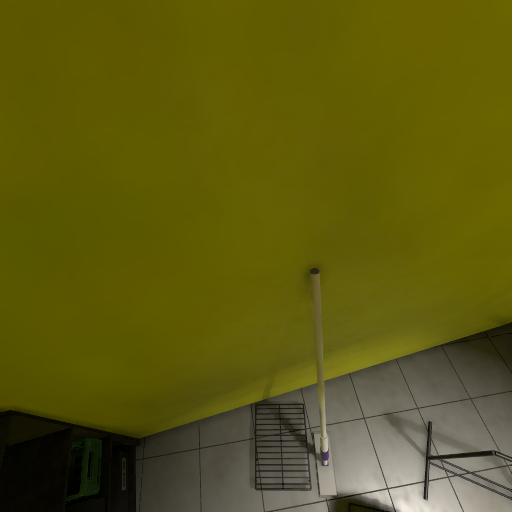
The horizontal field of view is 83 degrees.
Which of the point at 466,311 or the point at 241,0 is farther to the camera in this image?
the point at 466,311

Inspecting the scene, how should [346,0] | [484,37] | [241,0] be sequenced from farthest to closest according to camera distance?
[484,37] > [346,0] > [241,0]

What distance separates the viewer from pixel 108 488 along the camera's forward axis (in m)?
1.166

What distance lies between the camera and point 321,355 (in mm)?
829

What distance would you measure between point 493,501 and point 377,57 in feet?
6.296

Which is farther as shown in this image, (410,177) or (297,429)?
(297,429)

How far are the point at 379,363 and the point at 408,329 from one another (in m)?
0.526

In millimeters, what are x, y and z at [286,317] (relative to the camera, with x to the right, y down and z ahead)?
(88, 178, 826)

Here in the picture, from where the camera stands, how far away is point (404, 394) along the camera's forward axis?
1593 millimetres

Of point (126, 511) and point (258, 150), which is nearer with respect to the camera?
point (258, 150)

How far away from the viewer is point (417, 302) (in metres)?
1.026

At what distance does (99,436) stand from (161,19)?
60.27 inches

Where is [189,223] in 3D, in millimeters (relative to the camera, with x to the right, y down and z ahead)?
(-104, -51, 449)

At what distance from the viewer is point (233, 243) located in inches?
20.20

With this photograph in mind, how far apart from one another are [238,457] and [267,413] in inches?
9.96

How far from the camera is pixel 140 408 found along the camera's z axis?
1.138m

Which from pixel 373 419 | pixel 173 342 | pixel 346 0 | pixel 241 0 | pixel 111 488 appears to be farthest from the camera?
pixel 373 419

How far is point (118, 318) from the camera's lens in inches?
23.71

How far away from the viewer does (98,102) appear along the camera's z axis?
290 mm

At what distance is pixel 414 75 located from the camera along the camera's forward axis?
1.170 feet

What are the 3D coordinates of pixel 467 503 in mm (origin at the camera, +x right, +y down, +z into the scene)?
(970, 1135, 1309)

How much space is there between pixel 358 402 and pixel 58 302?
1593mm

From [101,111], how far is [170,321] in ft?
1.581
